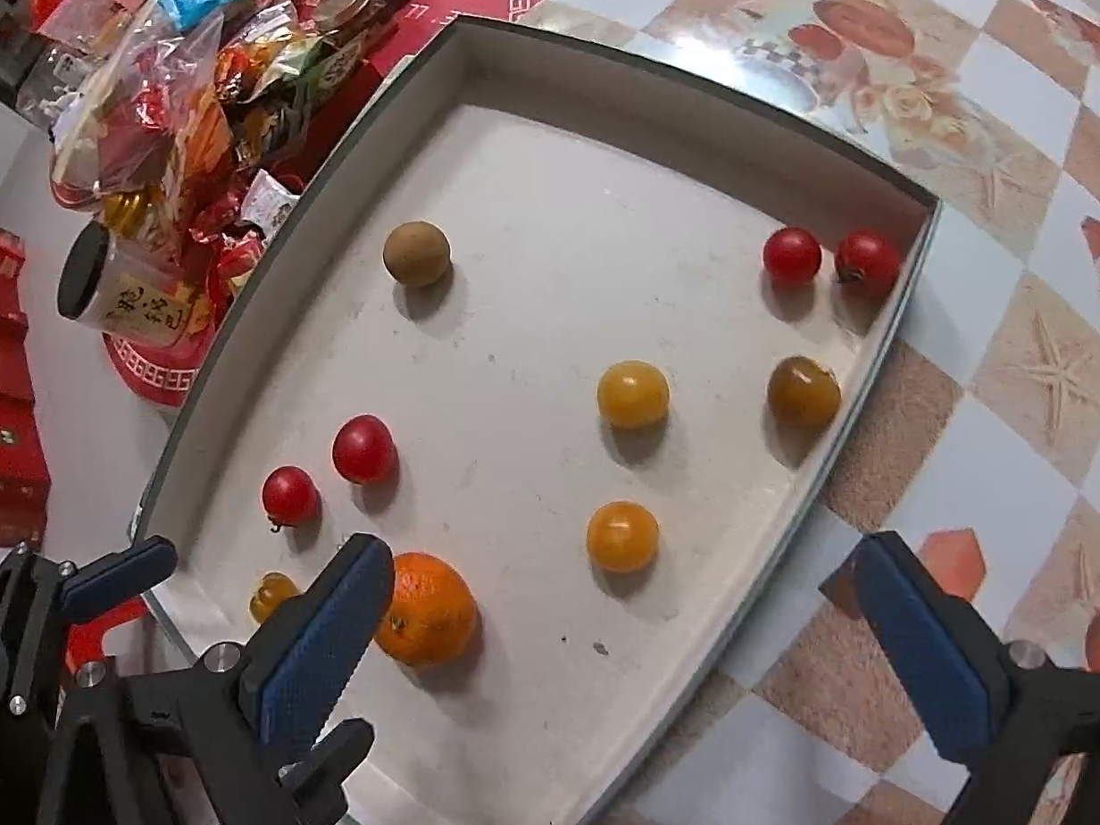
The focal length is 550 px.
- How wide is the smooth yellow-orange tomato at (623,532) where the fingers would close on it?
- 2.1 cm.
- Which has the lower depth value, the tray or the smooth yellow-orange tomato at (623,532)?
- The smooth yellow-orange tomato.
